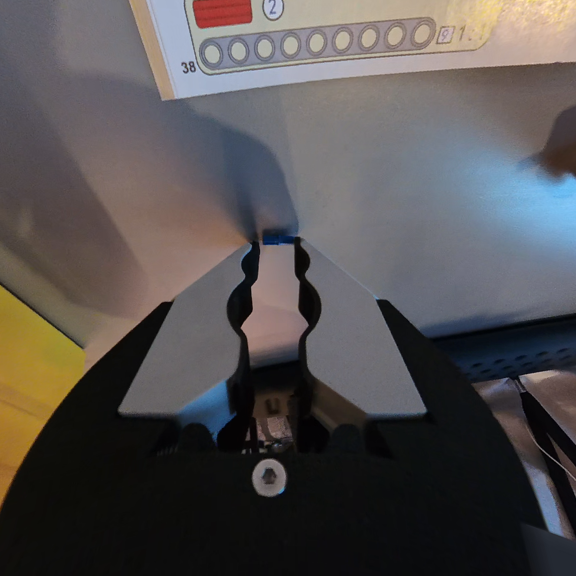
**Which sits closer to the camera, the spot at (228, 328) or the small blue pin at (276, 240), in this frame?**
the spot at (228, 328)

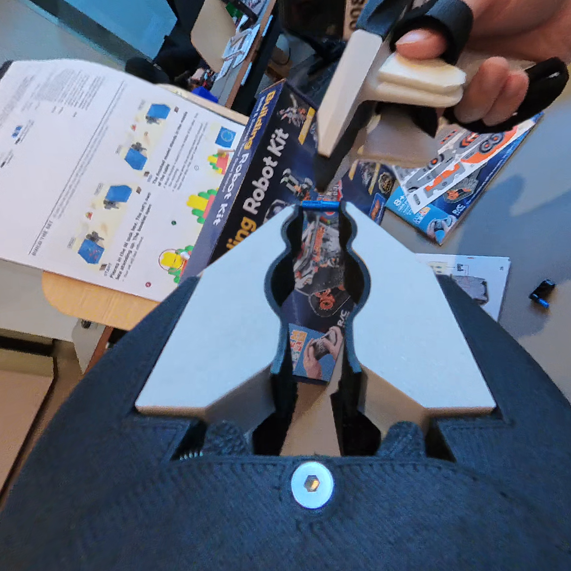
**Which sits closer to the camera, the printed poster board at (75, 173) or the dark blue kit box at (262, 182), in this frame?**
the dark blue kit box

